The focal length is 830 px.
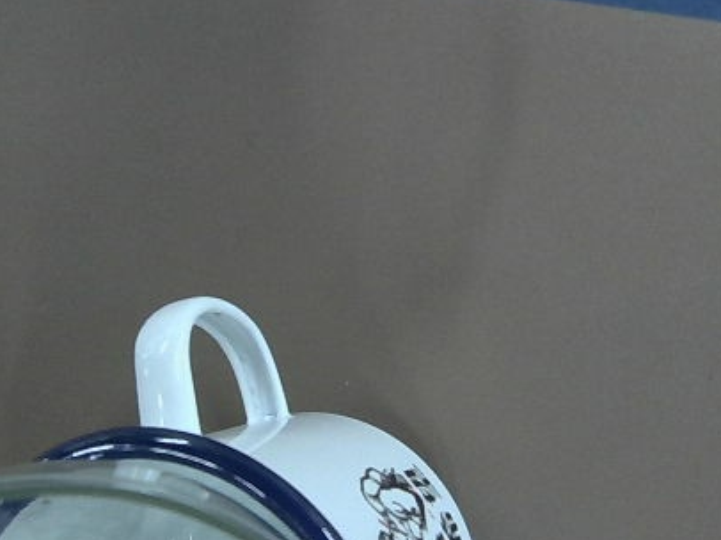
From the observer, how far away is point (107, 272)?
27.7cm

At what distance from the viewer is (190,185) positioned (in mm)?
276

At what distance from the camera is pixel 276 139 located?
10.76 inches

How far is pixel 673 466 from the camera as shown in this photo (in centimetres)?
24.8

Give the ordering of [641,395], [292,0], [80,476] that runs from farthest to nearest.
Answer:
[292,0] > [641,395] > [80,476]

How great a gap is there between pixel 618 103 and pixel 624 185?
25 millimetres

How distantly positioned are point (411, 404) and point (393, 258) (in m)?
0.047

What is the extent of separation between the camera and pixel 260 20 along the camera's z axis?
27.7 cm

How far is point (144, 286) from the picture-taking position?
0.903 ft

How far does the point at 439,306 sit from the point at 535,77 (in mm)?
78

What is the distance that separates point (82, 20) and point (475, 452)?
197 mm

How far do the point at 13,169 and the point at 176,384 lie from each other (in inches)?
5.63

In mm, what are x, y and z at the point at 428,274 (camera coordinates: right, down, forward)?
(22, 1, 263)

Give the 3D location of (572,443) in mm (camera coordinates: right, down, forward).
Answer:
(65, 53, 253)

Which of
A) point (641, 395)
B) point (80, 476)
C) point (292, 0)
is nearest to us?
point (80, 476)

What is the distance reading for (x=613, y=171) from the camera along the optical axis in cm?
25.8

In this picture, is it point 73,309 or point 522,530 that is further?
point 73,309

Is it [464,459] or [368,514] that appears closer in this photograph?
[368,514]

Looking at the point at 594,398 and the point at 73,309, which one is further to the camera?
the point at 73,309

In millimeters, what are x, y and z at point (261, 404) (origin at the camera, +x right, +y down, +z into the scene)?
(-30, 41, 251)

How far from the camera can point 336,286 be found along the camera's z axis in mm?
267

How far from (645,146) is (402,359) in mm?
99

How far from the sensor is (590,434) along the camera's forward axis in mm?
252
